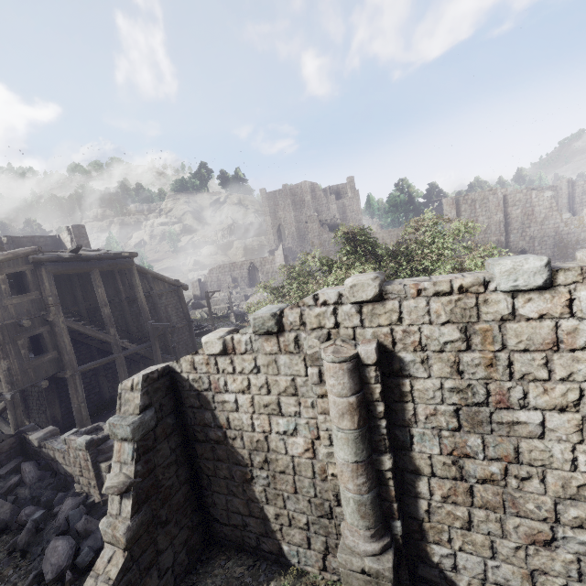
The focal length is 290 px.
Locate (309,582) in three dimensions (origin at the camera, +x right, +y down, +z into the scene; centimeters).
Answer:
(37, 664, 671)

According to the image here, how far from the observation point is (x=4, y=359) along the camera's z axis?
11.9m

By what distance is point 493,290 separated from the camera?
4434 mm

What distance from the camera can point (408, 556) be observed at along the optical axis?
579 centimetres

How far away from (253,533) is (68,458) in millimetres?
7805

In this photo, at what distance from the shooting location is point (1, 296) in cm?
1223

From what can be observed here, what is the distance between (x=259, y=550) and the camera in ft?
24.5

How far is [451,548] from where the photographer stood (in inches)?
213

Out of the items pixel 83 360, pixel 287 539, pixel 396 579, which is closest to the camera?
pixel 396 579

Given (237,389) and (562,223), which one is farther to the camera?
(562,223)

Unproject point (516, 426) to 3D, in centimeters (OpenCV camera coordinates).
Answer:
(354, 211, 463)

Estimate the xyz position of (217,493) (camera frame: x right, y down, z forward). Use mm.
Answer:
(-1983, 5252, 7691)

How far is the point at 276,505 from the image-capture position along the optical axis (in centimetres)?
694

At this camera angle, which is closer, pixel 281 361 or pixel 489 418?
pixel 489 418

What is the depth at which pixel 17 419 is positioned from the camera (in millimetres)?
12062

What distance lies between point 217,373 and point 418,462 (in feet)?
14.9

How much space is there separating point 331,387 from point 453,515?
10.5 ft

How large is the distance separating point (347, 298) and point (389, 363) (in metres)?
1.40

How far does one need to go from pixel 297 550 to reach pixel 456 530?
376 cm

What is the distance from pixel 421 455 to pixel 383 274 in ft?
11.1

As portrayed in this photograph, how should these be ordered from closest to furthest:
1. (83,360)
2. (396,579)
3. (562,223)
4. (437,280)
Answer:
1. (437,280)
2. (396,579)
3. (83,360)
4. (562,223)

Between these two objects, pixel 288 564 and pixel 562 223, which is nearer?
pixel 288 564

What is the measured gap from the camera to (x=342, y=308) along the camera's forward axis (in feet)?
17.8
